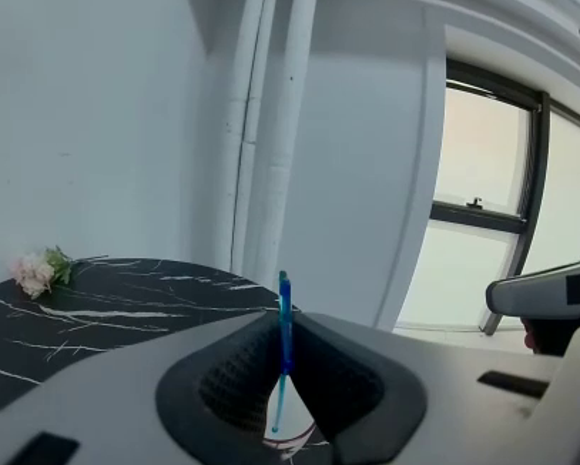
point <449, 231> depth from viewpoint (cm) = 123
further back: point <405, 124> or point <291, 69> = point <405, 124>
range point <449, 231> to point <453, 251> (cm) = 15
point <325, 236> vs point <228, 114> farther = point <325, 236>
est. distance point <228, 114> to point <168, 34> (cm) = 45
